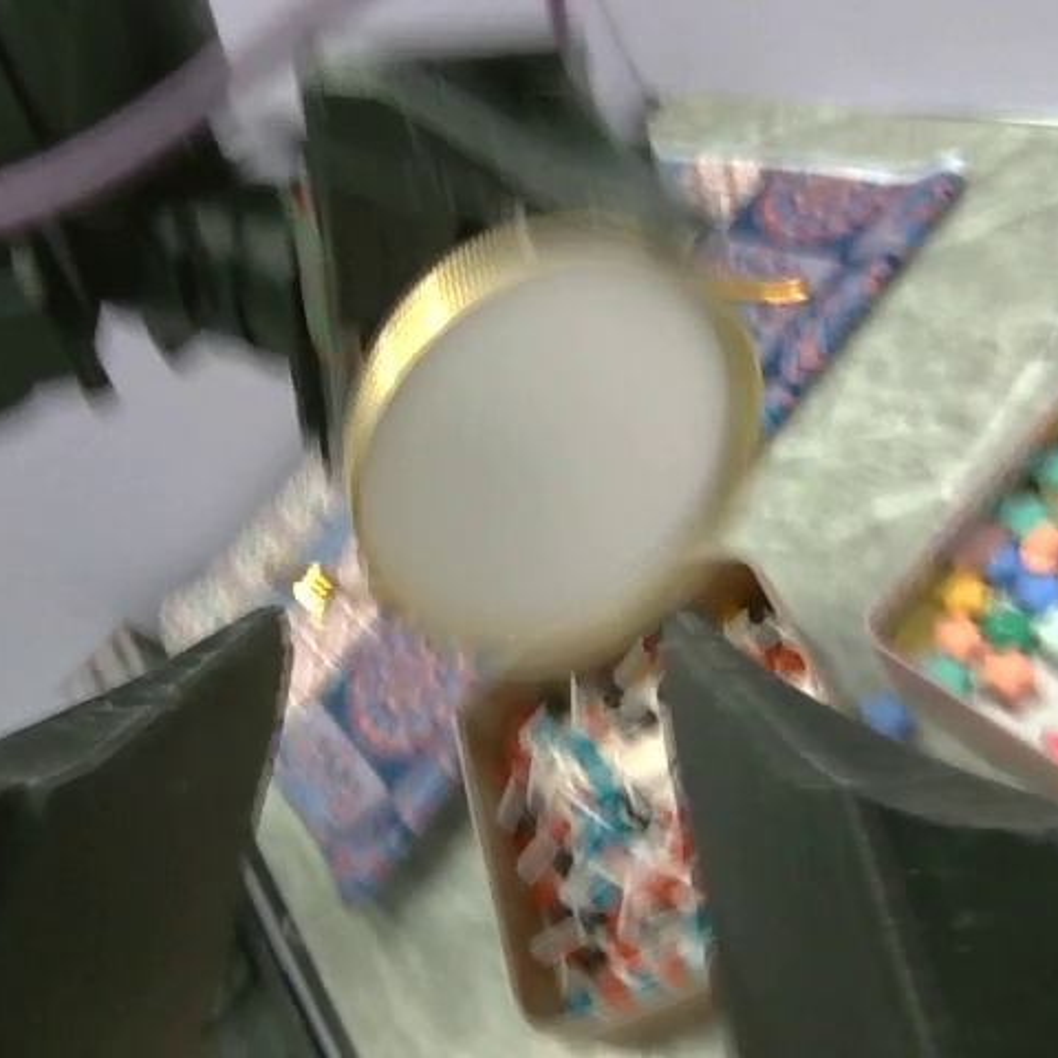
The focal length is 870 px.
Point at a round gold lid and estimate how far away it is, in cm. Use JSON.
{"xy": [554, 424], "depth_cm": 16.6}
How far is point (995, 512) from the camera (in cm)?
41.9
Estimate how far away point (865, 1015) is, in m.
0.068
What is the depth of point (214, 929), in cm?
11.3
